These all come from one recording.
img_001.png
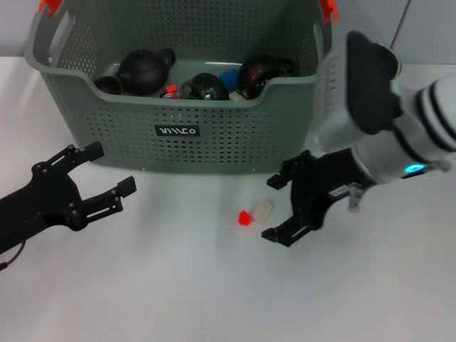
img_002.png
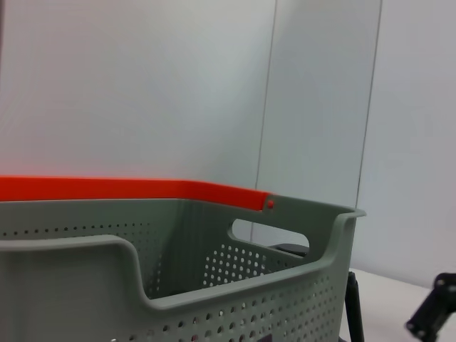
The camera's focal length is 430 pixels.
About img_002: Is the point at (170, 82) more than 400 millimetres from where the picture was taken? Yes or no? yes
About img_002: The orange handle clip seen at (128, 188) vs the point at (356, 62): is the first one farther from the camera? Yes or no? no
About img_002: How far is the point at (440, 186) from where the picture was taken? ~865 millimetres
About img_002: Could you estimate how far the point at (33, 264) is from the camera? ~179 millimetres
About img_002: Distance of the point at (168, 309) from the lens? ~222 millimetres
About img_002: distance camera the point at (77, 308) ~195 millimetres
